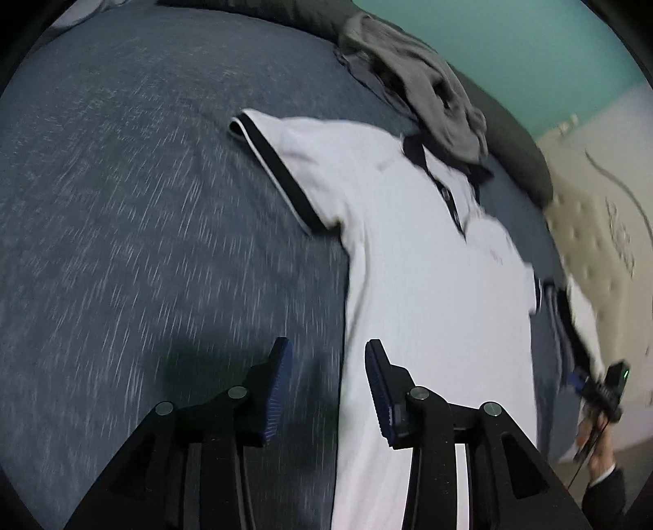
Query: I'd like the distance from the camera to point (175, 250). Report lengths in cm. Roughly is fine.
Result: 16 centimetres.
Query: Point (175, 250) from point (376, 135), distance? Report lengths in cm. Roughly is fine.
Result: 32 centimetres.
Query: Using depth, how far is point (212, 338) from point (492, 385)? Report lengths in cm. Roughly is fine.
Result: 37 centimetres.
Query: Estimate the camera's range to point (112, 272). Report lengths in cm. Roughly is fine.
Result: 13 centimetres.
Query: What is the distance between the camera and point (212, 338)? Report lengths in cm. Roughly is fine.
Result: 16 centimetres.
Query: i need the depth for point (365, 459)
Report lengths in cm. Roughly is fine.
Result: 18 centimetres.
Query: What depth would a depth sensor at the camera report for point (492, 385)? Report lengths in cm. Roughly is fine.
Result: 29 centimetres.
Query: Camera-to-point (518, 317) range? Report lengths in cm. Roughly is fine.
Result: 40 centimetres.
